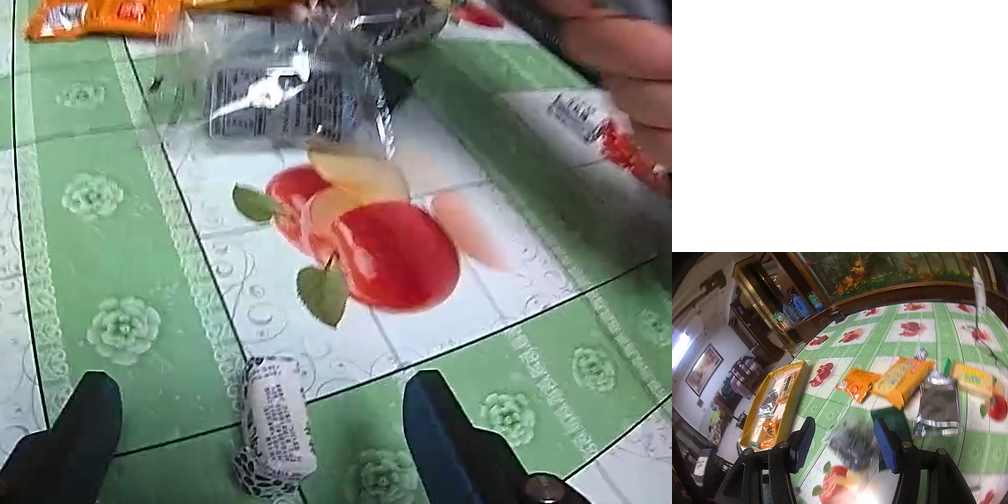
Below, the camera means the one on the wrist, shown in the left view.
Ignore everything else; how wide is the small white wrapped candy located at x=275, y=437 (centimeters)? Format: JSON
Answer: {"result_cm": 1.8}
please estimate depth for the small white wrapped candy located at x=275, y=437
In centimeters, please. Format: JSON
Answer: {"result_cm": 12.6}
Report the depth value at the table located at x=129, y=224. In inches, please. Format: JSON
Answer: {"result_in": 7.5}
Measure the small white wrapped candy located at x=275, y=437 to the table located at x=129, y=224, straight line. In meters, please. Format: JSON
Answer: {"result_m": 0.098}
